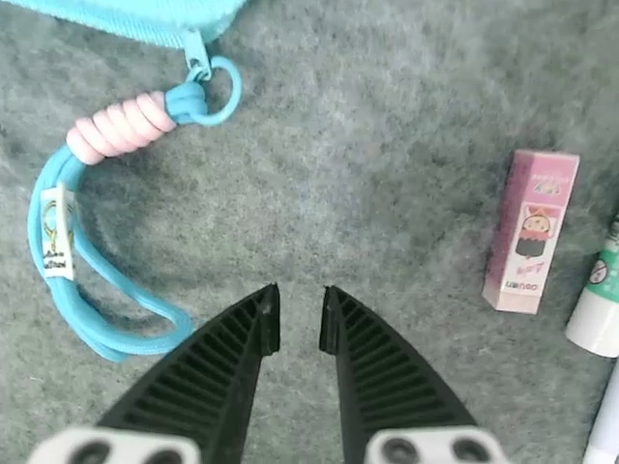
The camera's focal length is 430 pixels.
distance from the spot at pixel (525,393) to the pink eraser box near (532,232), in centimetres? Number only. 7.9
How far off is the spot at pixel (397,245) from whoever took this picture, in centimetres? Number only. 17.1
Give me the depth of the strap near (68,281). In centimetres, please. Number only. 15.9
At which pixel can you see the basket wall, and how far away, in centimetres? not in frame
